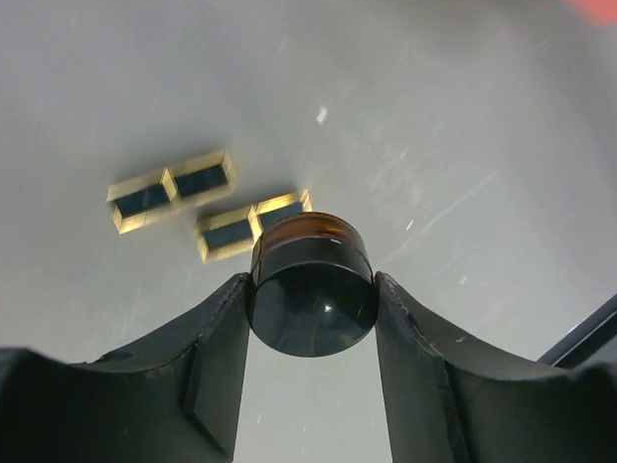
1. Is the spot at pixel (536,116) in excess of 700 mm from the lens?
No
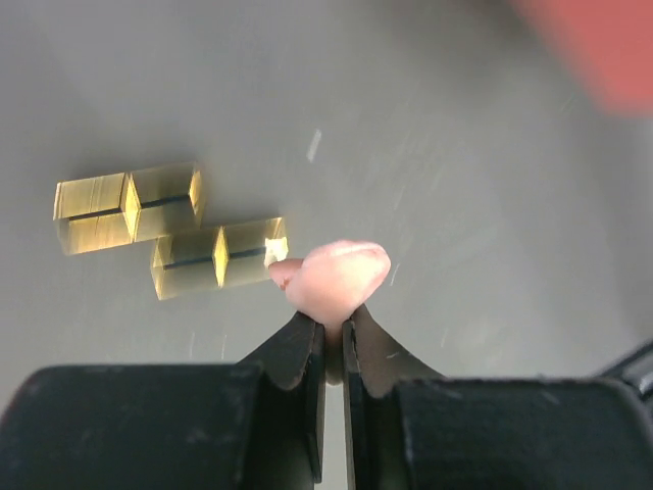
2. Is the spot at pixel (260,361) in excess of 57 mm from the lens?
Yes
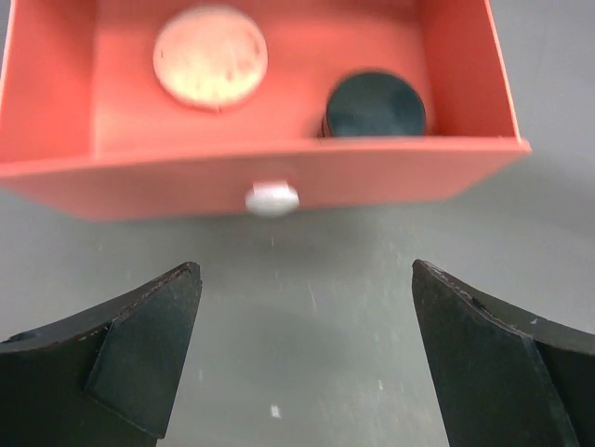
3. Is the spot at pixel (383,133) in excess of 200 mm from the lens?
No
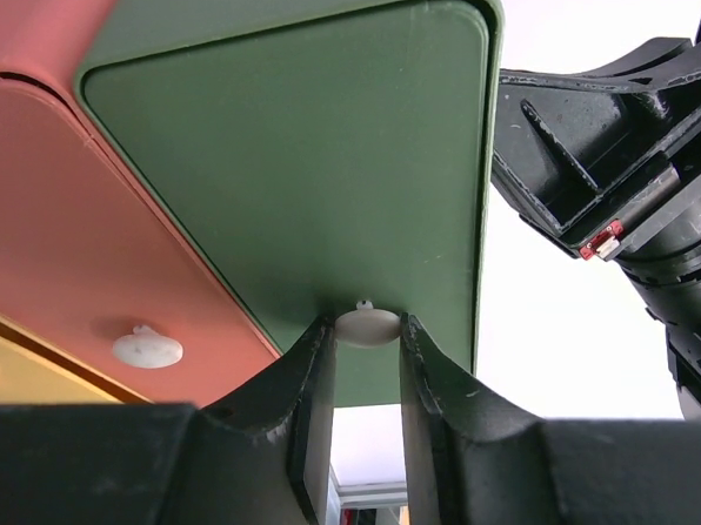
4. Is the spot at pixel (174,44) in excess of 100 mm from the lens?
No
